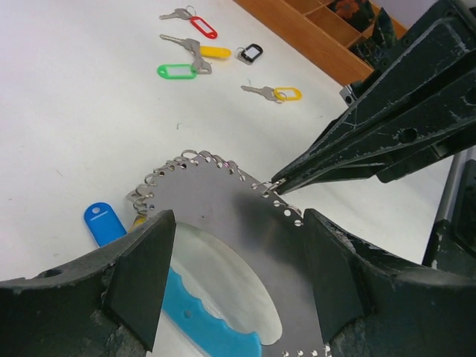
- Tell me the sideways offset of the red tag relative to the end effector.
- Best guess: 6.1 cm to the left.
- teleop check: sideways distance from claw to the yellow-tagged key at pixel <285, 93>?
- Should be 6.4 cm to the right.
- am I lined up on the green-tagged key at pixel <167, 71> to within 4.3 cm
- no
